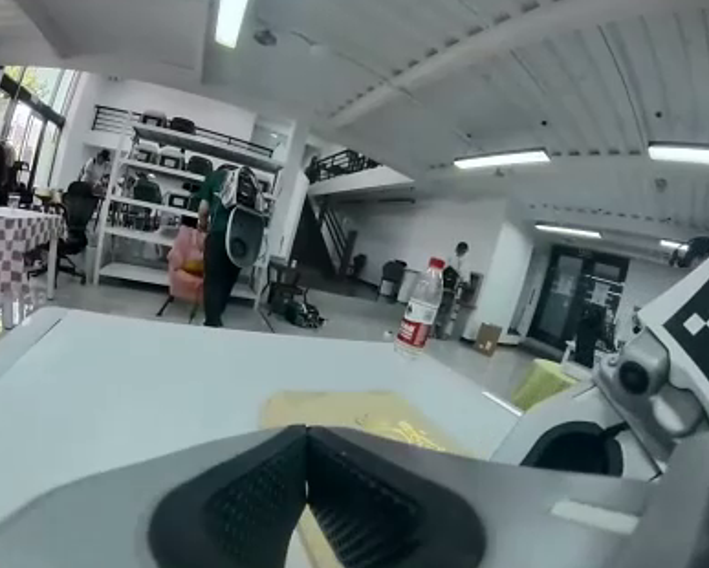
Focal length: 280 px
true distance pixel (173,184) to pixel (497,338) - 5.62 metres
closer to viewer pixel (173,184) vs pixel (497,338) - Pixel (173,184)
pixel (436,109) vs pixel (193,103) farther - Pixel (193,103)
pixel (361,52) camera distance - 2.37 metres
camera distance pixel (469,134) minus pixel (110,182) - 1.30 metres
